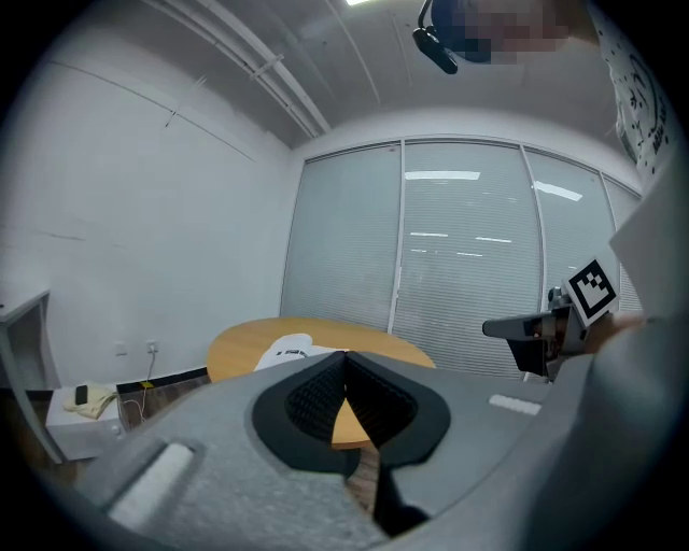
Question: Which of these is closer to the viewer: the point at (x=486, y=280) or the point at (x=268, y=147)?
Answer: the point at (x=486, y=280)

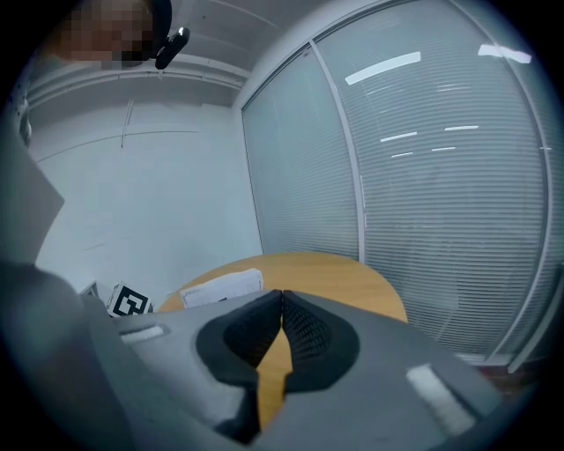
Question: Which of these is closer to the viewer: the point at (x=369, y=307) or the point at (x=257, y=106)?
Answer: the point at (x=369, y=307)

